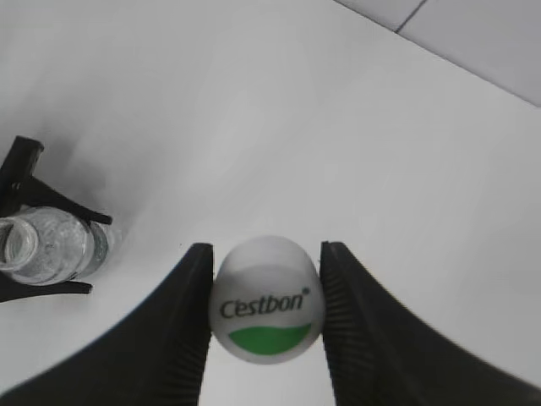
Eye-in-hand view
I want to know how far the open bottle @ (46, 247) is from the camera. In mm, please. 295 millimetres from the camera.
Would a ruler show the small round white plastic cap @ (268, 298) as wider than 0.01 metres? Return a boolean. True
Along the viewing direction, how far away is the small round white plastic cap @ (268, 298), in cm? Depth: 10.4 centimetres.
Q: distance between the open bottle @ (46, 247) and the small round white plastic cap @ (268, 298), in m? My estimate is 0.249 metres.
